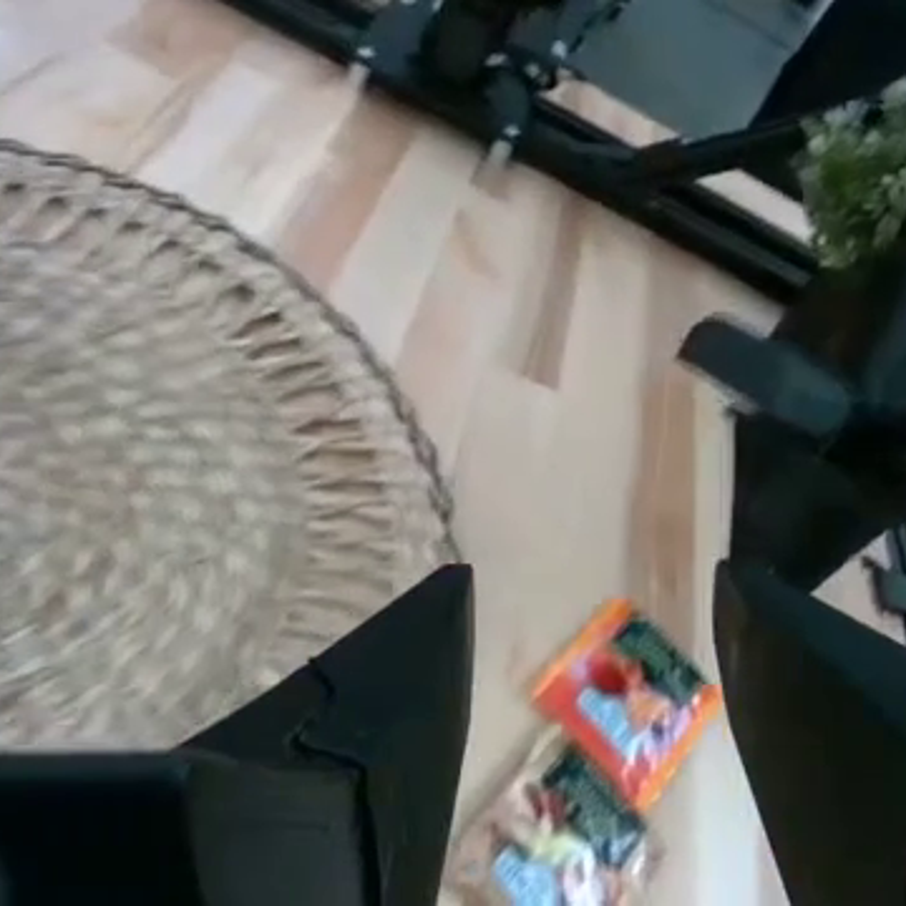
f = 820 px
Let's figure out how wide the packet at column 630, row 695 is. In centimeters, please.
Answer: 6.6 centimeters
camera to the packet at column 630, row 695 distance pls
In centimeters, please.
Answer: 34.7 centimeters
